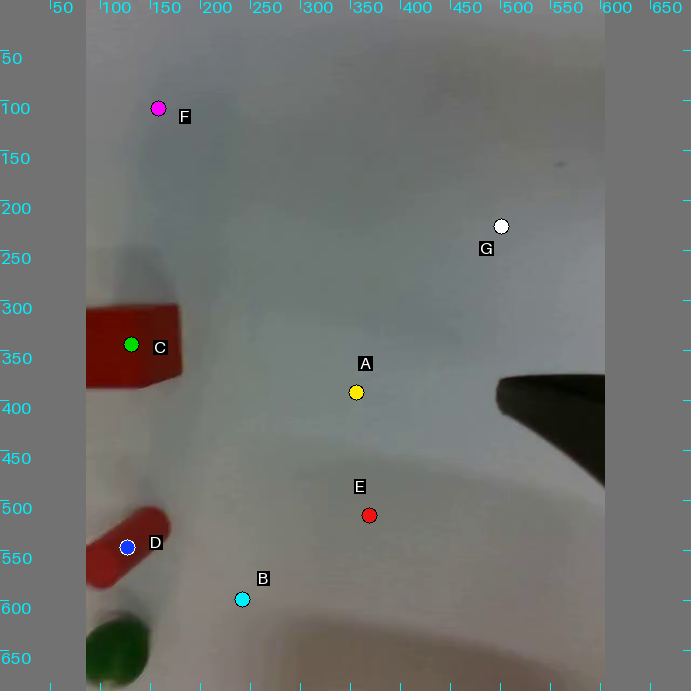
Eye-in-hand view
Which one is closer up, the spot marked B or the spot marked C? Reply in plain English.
Of the spot marked B and the spot marked C, nearest the camera position is the spot marked C.
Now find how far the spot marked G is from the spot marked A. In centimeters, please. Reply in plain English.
Taking depth into account, the spot marked A and the spot marked G are 13.2 centimeters apart.
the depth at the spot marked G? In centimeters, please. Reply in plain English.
The scene depth at the spot marked G is 37.5 centimeters.
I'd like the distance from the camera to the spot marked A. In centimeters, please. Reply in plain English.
The estimated depth of the spot marked A from the camera is 40.8 centimeters.
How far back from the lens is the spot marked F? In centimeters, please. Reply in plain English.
The spot marked F lies at roughly 41.1 centimeters from the camera.
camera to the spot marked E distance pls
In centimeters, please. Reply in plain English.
The spot marked E lies at roughly 41.7 centimeters from the camera.
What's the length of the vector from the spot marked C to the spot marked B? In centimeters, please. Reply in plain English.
A straight line from the spot marked C to the spot marked B would be 18.9 centimeters long.
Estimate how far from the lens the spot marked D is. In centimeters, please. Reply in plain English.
In camera coordinates, the spot marked D has a depth of 41.4 centimeters.
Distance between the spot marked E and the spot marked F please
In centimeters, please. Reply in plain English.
A string stretched from the spot marked E to the spot marked F would measure 28.5 centimeters.
